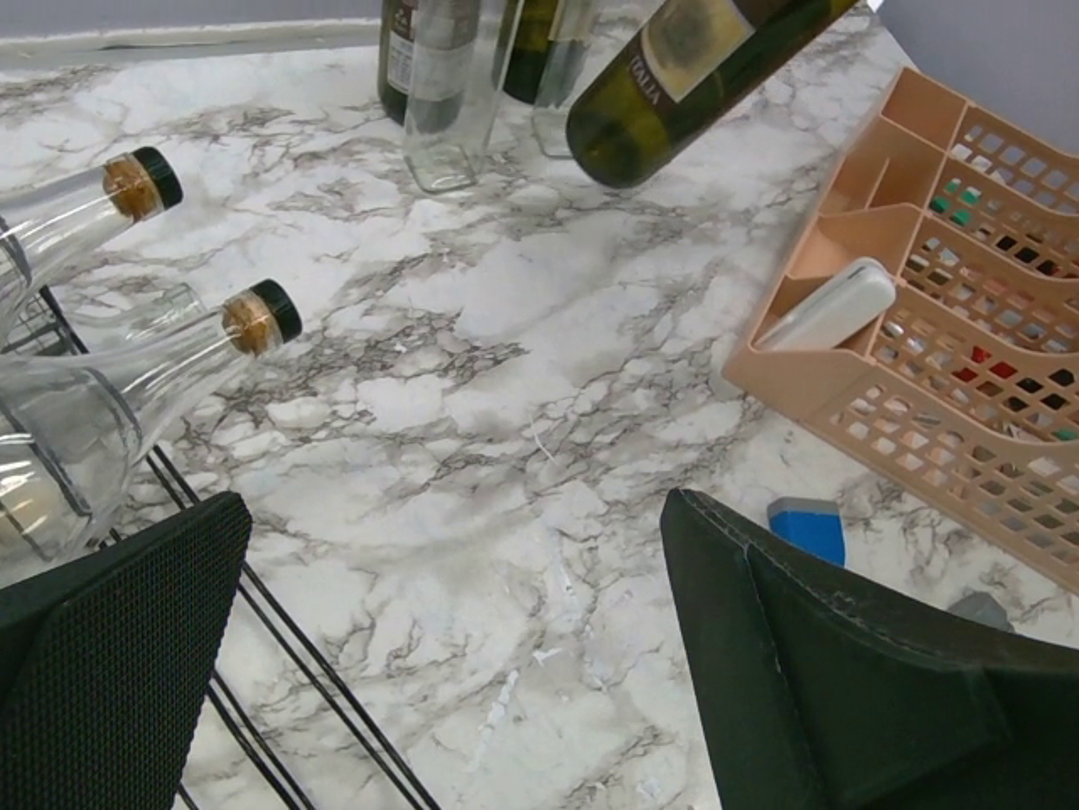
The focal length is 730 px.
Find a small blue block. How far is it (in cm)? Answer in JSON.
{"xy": [806, 523], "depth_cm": 48.3}
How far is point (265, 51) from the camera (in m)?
0.61
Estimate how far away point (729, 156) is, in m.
0.66
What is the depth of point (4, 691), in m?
0.07
